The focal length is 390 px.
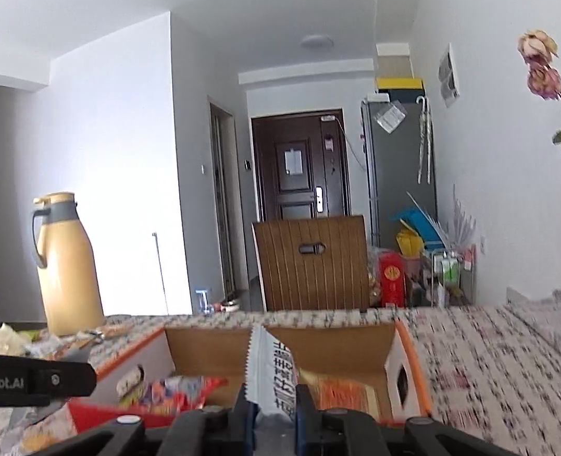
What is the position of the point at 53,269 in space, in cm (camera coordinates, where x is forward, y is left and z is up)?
(72.7, 48.5, -7.0)

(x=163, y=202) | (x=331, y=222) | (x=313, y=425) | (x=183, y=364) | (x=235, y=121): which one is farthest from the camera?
(x=235, y=121)

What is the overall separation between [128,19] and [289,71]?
2229mm

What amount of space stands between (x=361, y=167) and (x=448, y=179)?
7.614 ft

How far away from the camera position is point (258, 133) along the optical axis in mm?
5060

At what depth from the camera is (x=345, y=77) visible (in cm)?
467.8

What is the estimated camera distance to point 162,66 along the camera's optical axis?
290.3 centimetres

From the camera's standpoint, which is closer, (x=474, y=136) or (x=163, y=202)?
(x=474, y=136)

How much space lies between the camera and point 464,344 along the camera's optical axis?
53.9cm

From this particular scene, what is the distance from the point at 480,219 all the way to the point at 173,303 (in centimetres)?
234.4

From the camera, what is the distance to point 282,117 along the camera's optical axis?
4.980 m

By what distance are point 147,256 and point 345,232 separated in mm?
2118

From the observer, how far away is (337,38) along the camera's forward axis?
3786 millimetres

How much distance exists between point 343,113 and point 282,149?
3.000 ft

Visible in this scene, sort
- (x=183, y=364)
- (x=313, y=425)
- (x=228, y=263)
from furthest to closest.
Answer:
(x=228, y=263)
(x=183, y=364)
(x=313, y=425)

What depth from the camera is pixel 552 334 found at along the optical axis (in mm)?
491

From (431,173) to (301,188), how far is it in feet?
7.232

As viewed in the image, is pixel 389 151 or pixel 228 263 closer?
pixel 389 151

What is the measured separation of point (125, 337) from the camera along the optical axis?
2.306ft

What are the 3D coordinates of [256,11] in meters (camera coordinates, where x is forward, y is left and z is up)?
(3.120, 0.200, 1.978)

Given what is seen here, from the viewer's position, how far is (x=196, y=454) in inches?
2.59

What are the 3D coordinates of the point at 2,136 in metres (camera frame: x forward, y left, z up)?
(3.239, 2.854, 1.118)

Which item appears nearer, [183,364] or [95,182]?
[183,364]
